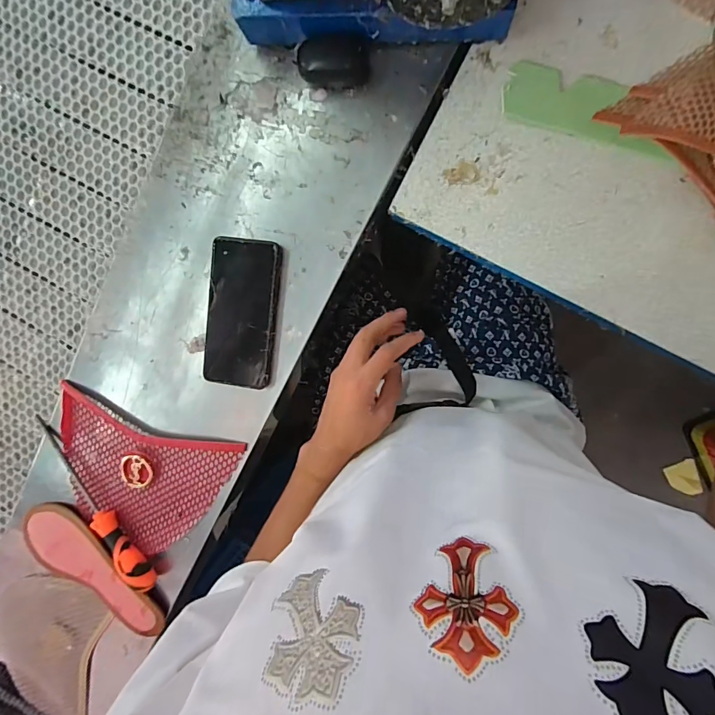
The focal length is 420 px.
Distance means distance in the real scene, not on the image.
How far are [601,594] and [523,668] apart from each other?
53mm

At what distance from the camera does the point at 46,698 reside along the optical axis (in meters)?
0.565

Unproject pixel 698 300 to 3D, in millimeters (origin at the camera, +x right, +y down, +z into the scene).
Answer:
(339, -57, 415)

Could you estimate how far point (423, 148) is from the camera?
0.434 meters

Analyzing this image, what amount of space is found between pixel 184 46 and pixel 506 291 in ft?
1.592

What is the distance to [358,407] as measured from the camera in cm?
40.9

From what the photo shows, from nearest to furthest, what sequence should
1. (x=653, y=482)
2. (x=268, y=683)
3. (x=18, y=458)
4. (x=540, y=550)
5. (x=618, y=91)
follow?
1. (x=268, y=683)
2. (x=540, y=550)
3. (x=618, y=91)
4. (x=18, y=458)
5. (x=653, y=482)

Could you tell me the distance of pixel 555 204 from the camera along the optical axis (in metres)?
0.421

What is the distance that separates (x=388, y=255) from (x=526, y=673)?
106.1cm

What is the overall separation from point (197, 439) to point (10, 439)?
0.938 feet

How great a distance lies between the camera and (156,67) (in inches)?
19.06

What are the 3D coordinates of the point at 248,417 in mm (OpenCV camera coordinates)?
(-126, 69, 481)

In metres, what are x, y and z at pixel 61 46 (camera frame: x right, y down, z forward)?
(-0.356, -0.375, 0.502)

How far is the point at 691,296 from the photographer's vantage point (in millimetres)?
414

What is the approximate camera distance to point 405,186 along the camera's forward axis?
0.442m

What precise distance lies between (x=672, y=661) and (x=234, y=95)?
556mm

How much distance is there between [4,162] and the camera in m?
0.525

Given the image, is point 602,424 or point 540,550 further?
point 602,424

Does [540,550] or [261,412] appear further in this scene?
[261,412]

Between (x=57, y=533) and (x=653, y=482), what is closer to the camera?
(x=57, y=533)

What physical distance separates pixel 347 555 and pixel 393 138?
15.45 inches

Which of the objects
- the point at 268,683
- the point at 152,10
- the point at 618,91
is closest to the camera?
the point at 268,683

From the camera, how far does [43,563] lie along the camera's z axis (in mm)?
523
